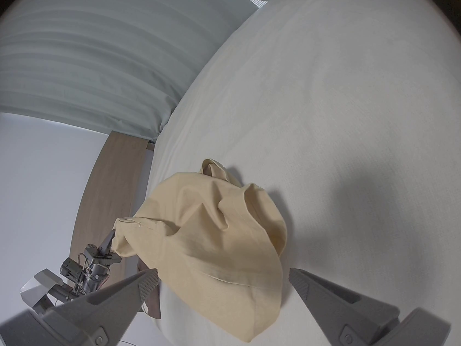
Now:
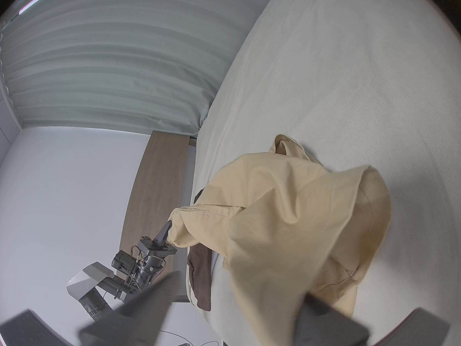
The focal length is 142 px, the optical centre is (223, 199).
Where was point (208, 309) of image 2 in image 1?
[159, 317]
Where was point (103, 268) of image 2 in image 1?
[52, 275]
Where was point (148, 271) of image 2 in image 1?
[94, 279]
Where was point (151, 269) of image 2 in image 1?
[97, 277]
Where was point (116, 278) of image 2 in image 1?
[65, 286]
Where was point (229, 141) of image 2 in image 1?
[181, 153]
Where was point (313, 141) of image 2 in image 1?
[241, 165]
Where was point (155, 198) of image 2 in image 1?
[107, 203]
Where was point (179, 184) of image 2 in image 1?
[132, 189]
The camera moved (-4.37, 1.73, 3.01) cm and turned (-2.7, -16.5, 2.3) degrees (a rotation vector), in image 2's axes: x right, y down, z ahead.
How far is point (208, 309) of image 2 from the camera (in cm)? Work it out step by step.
Match in image 1: (159, 317)
Lens distortion: too large to triangulate
Depth by eye ~ 45.4 cm
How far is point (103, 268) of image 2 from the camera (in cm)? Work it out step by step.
Match in image 1: (52, 275)
Lens distortion: too large to triangulate
Depth by eye ~ 33.7 cm
